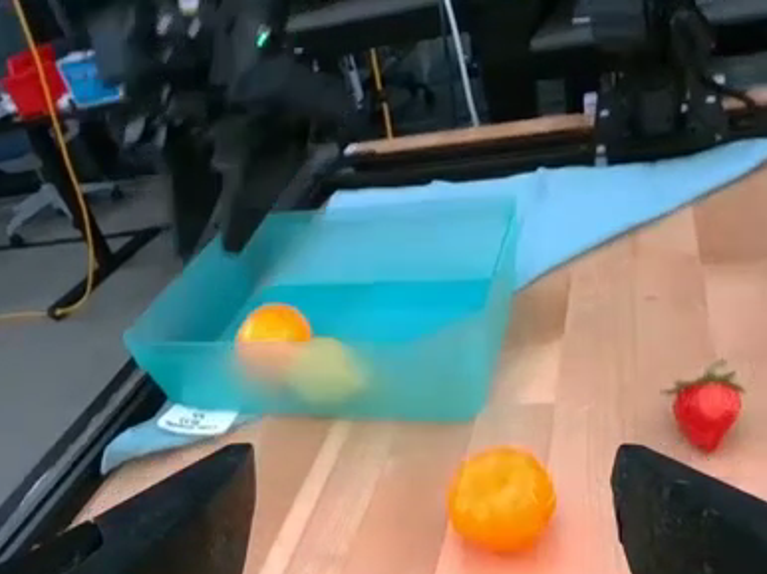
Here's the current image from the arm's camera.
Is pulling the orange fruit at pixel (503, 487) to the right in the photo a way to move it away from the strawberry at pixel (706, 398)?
No

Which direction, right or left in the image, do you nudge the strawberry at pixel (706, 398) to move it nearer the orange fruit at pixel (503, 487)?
Left

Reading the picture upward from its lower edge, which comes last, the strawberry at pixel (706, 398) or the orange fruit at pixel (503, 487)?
The strawberry

